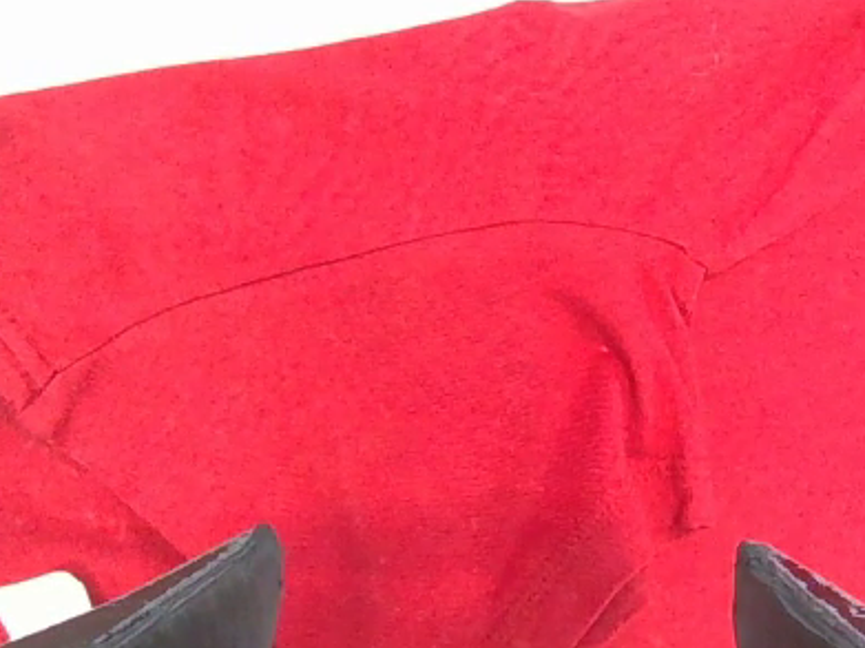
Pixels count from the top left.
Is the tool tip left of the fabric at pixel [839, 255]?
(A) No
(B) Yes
B
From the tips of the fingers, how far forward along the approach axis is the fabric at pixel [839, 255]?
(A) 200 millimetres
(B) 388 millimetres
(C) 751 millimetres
A
